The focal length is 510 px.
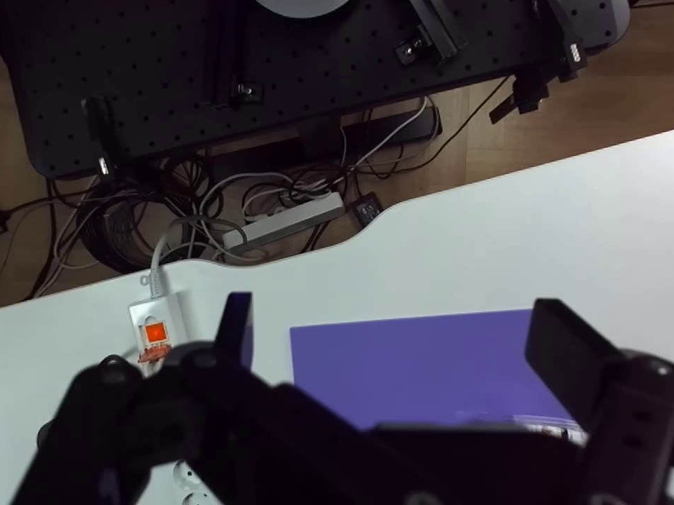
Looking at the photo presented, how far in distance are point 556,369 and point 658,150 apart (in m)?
0.572

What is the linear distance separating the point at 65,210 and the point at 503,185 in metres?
1.276

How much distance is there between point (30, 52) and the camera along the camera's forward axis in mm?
611

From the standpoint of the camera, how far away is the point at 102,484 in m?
0.077

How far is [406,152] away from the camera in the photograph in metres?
1.436

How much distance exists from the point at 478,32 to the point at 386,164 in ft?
2.672

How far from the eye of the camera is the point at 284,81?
0.614 metres

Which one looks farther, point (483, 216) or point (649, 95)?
point (649, 95)

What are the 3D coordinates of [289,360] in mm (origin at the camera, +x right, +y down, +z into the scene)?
(-58, 130, 618)

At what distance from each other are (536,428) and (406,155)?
3.114 feet

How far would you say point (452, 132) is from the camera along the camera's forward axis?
4.712 ft

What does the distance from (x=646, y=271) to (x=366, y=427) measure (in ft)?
1.212

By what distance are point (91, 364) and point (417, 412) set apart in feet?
1.310

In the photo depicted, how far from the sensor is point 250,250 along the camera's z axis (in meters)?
1.245

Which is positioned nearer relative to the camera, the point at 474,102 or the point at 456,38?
the point at 456,38

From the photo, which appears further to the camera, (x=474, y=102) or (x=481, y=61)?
(x=474, y=102)

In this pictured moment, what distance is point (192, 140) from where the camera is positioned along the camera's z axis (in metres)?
0.633

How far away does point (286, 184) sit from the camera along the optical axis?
52.67 inches

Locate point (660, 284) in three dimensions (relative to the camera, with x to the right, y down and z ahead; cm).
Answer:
(36.8, 3.7, 62.0)

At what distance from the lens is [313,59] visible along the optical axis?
0.614 meters

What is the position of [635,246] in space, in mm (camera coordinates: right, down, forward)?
(339, -7, 617)
